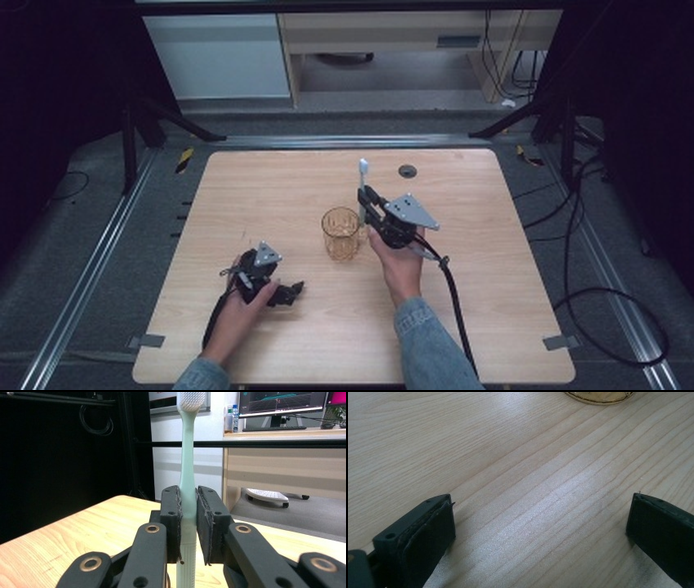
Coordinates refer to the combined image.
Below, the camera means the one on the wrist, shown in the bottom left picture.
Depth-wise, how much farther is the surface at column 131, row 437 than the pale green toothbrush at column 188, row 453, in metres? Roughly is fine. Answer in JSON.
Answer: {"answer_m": 1.4}
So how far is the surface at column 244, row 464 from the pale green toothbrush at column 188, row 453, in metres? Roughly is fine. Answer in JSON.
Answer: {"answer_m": 1.4}
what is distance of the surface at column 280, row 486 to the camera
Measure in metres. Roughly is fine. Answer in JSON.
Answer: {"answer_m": 1.3}
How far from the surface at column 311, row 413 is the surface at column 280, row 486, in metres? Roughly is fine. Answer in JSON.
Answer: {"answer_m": 0.8}
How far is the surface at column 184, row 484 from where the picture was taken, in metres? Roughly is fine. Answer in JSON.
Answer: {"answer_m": 0.1}
